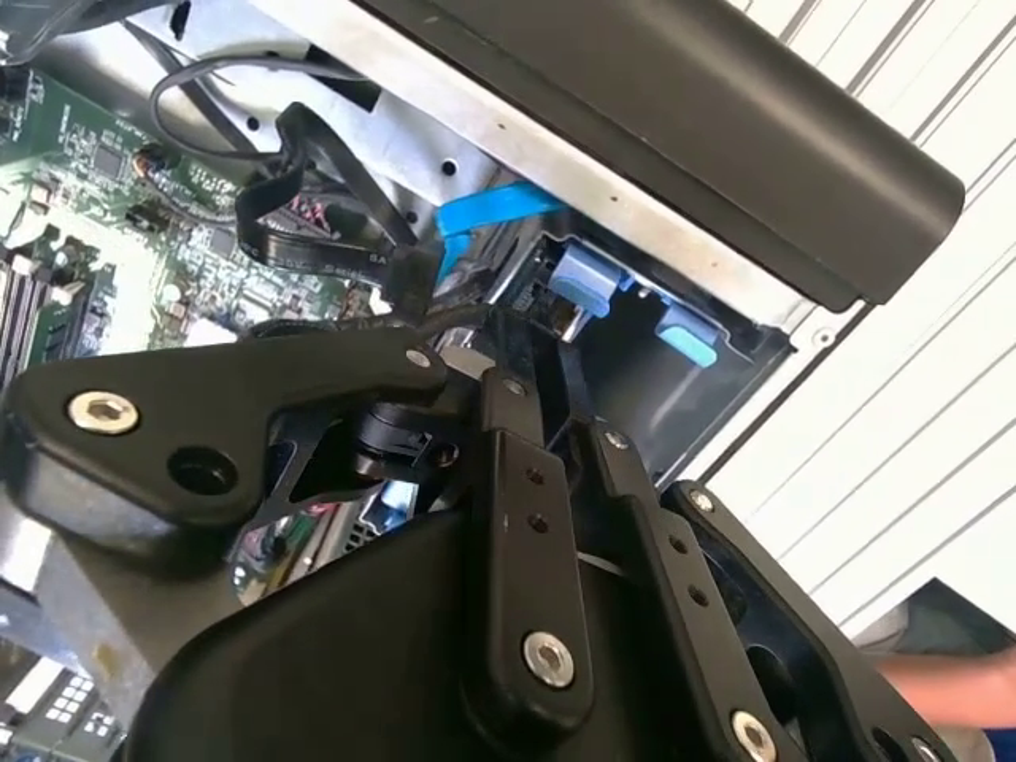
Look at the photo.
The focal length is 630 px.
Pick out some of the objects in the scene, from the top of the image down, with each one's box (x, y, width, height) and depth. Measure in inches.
- black cable: [124, 22, 132, 130]; 10.9 in
- black cable: [149, 56, 215, 106]; 7.4 in
- green circuit board: [0, 70, 348, 279]; 11.2 in
- black ribbon cable: [235, 103, 183, 183]; 6.2 in
- black cable: [276, 103, 142, 143]; 7.2 in
- black cable: [132, 156, 103, 74]; 11.5 in
- blue plastic latch: [437, 181, 128, 100]; 5.8 in
- blue plastic latch: [548, 243, 76, 75]; 6.2 in
- blue plastic latch: [656, 305, 65, 63]; 6.2 in

